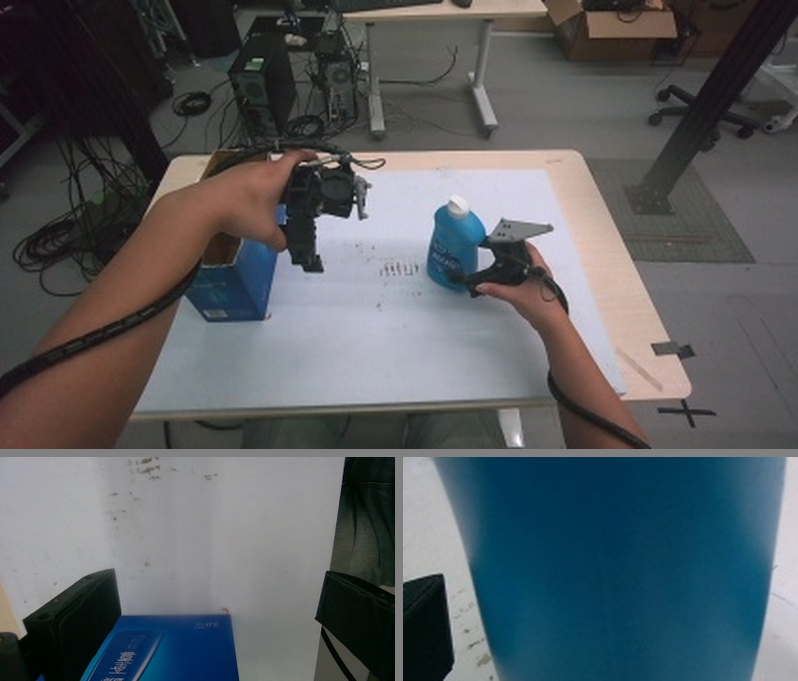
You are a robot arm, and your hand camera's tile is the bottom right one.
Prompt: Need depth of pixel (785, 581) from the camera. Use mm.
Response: 178 millimetres

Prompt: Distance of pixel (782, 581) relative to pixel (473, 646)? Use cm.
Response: 13.9 centimetres

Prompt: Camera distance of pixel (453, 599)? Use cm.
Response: 19.3 centimetres

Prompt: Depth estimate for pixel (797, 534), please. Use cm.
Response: 19.9 centimetres

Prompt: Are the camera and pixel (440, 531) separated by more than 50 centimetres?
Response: nope

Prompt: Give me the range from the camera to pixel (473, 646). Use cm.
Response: 17.0 centimetres

